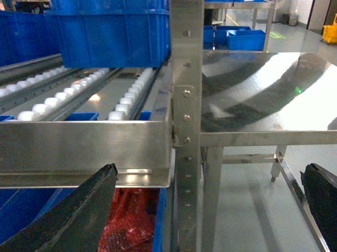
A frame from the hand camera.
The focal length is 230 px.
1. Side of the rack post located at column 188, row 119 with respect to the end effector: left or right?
Should be left.
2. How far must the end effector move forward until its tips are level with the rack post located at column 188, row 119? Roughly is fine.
About 284 mm along the axis.
